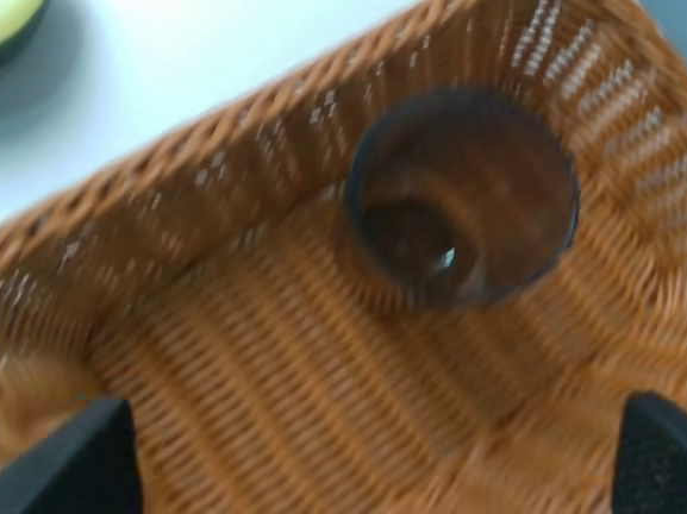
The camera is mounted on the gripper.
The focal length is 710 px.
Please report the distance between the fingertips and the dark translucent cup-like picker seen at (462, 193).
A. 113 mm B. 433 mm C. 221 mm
C
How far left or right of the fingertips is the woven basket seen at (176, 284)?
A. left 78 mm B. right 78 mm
A
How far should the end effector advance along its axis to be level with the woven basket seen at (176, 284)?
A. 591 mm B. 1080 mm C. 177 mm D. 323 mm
C
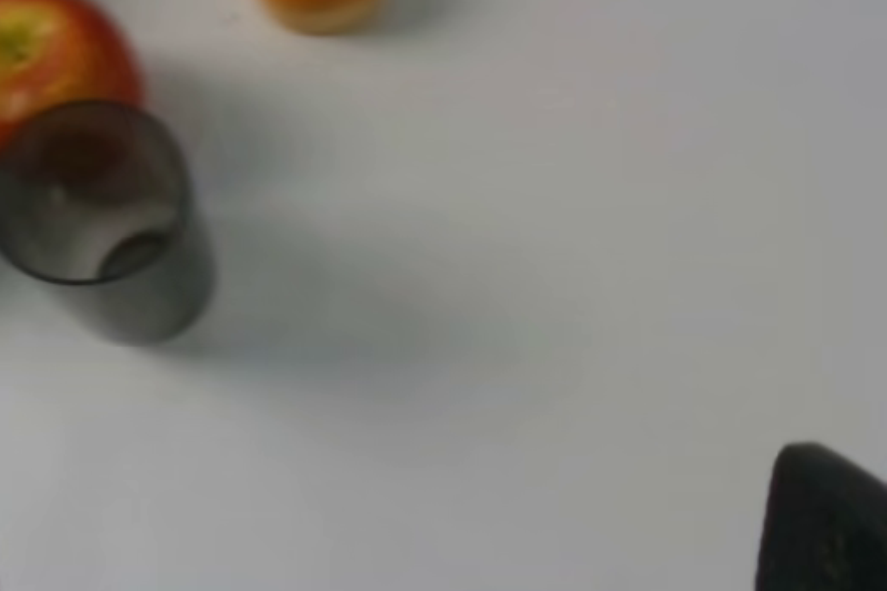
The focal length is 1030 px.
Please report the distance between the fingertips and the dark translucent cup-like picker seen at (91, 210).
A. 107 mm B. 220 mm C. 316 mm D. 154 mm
C
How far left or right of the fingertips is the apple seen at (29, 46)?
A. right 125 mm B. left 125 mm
B
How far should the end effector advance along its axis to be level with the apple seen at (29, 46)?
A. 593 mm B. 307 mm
B
